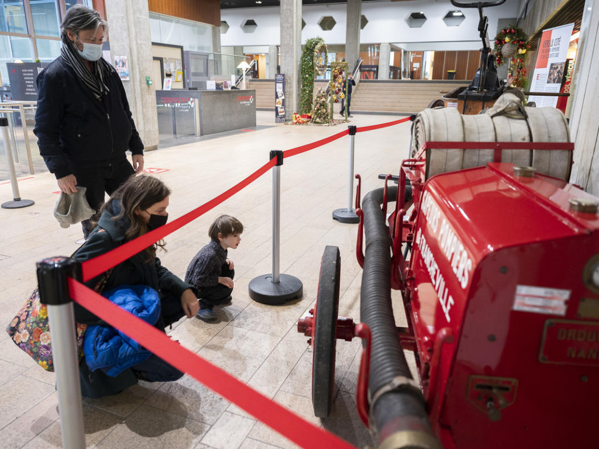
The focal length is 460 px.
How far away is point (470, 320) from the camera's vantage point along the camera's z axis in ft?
4.26

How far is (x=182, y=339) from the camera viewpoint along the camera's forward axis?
2672 mm

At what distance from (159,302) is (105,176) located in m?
1.52

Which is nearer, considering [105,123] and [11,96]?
[105,123]

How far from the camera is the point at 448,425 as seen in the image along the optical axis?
1417 millimetres

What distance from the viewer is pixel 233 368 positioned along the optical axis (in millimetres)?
2414

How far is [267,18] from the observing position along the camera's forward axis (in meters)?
29.5

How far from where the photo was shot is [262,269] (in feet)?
12.1

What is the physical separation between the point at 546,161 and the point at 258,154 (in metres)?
7.59

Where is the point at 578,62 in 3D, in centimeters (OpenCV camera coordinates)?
(308, -178, 508)

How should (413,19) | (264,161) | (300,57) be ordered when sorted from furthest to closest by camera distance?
(413,19) → (300,57) → (264,161)

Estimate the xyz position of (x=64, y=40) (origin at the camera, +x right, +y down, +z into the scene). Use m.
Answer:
(-1.49, -1.17, 2.92)

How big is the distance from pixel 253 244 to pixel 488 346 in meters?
3.11

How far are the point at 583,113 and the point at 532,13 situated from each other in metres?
14.9

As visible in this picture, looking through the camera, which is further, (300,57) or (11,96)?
(300,57)

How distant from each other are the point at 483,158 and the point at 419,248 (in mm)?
536

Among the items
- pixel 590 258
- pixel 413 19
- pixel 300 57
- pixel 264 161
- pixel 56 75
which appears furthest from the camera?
pixel 413 19

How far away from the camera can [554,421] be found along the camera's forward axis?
136 cm

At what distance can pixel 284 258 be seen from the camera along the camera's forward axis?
3.90 m

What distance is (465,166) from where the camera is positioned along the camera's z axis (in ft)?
7.37

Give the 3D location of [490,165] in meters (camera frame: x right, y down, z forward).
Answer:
(0.85, -0.26, 2.05)

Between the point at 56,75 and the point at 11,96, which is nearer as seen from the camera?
the point at 56,75

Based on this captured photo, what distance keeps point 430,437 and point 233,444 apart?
3.38 ft
